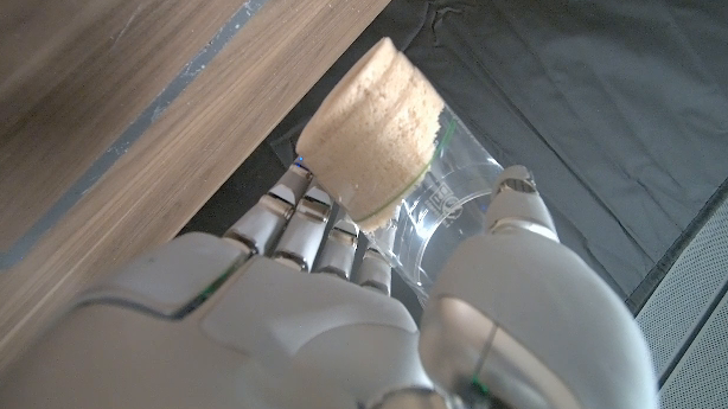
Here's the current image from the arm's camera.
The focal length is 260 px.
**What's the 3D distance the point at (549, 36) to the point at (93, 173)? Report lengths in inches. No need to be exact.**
31 in

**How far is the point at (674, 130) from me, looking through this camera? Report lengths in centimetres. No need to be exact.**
63 cm

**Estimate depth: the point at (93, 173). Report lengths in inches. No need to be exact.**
9 in

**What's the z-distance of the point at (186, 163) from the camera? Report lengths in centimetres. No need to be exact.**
33 cm

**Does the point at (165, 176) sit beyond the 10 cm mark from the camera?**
Yep

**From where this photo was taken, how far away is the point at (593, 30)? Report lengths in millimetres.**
595 mm

